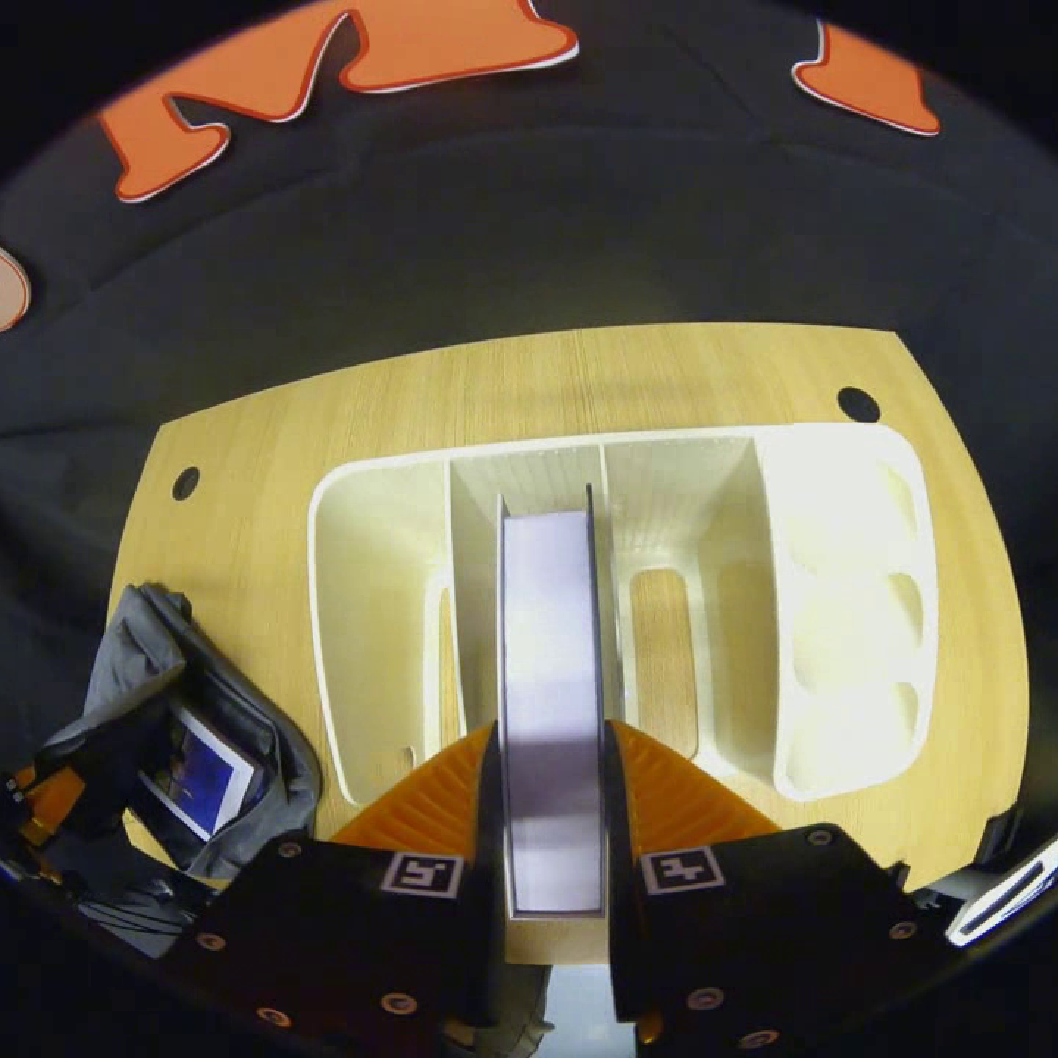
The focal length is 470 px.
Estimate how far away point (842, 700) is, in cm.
20.0
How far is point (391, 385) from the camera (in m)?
0.520
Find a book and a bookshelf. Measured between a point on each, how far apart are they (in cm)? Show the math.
Book: at (548, 691), depth ≈ 14.5 cm
Bookshelf: at (844, 589), depth ≈ 21.0 cm
Offset across the image ≈ 16.0 cm
Depth offset = 21.0 - 14.5 = 6.5 cm
Total distance = √(offset across the image² + depth offset²) = √(16.0² + 6.5²) = 17.3 cm
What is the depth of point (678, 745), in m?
0.335
